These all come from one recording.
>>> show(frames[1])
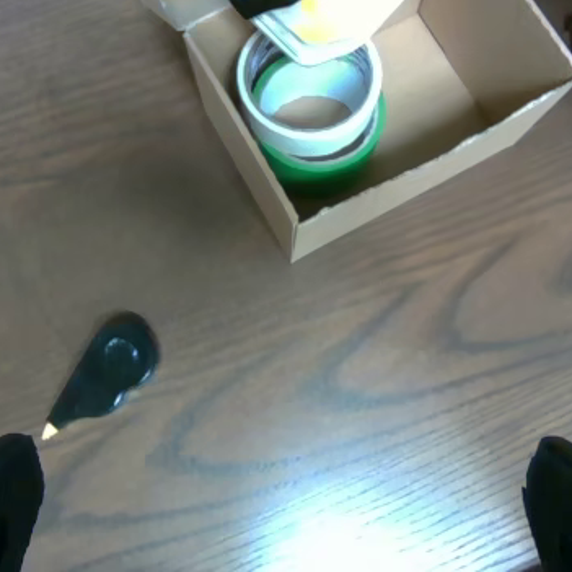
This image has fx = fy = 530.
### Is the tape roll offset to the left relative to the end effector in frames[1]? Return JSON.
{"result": false}

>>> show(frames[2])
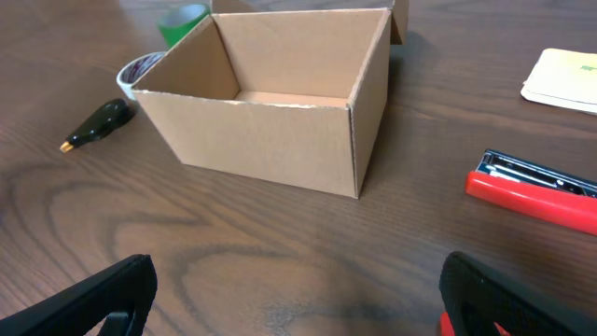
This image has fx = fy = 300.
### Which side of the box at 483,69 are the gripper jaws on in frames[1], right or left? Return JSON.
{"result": "left"}

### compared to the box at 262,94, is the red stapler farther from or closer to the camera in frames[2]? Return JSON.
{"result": "closer"}

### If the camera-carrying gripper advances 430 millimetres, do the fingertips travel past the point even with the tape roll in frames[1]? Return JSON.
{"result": true}

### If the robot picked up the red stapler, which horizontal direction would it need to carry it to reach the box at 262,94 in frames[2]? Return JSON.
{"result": "left"}

